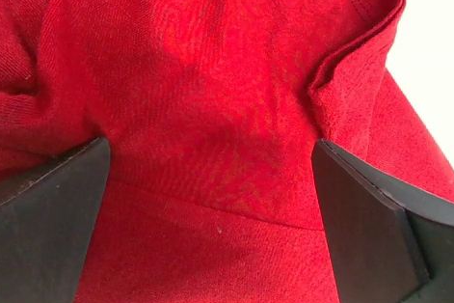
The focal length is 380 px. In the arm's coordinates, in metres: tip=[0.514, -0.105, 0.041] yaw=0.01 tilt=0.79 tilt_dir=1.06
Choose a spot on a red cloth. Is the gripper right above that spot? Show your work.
Red cloth: at (194, 15)
Where the gripper would land: (207, 147)
Gap right in the image: about -0.007 m
Gap up in the image: about 0.050 m
Image right, in the arm's axes = (cos(yaw), sin(yaw)) = (cos(0.01), sin(0.01)) = (1.000, 0.010)
Image up, in the arm's axes = (-sin(yaw), cos(yaw)) = (-0.010, 1.000)
Move = gap right * image right + gap up * image up = -0.007 * (1.000, 0.010) + 0.050 * (-0.010, 1.000) = (-0.007, 0.050) m
Goal = tip + move = (0.514, -0.105) + (-0.007, 0.050) = (0.507, -0.055) m
Distance to move = sqrt((-0.007)^2 + 0.050^2) = 0.050 m
Lined up (within 0.02 m)? 0.050 >= 0.02, so no
